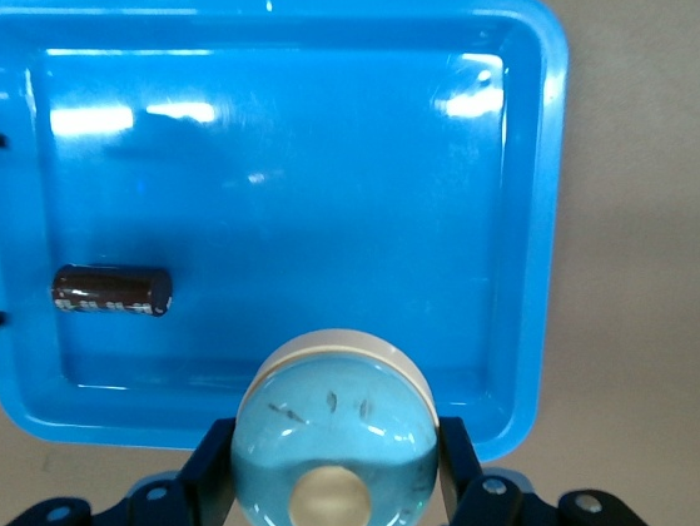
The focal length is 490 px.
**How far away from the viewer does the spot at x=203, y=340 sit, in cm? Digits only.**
32.2

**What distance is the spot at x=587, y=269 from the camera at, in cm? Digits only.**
29.1

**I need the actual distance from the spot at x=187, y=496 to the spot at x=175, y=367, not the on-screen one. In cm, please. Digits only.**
22.4

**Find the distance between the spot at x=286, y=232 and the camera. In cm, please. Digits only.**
30.1

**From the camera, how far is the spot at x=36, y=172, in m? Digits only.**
0.304

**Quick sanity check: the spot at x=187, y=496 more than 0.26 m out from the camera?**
no

